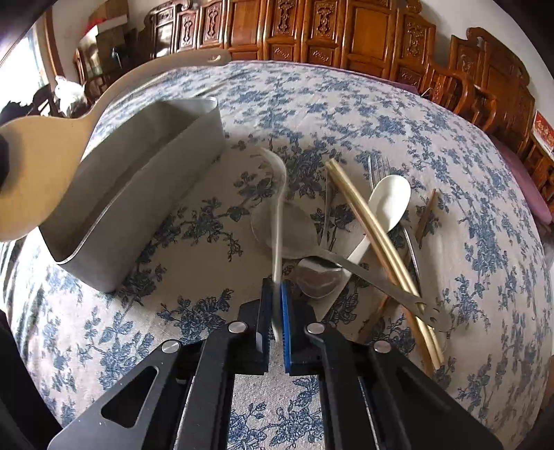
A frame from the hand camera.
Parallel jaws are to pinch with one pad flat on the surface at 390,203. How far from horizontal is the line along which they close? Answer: approximately 51 deg
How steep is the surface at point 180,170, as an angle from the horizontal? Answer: approximately 88 deg
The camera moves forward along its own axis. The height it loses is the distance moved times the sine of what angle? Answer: approximately 55 deg
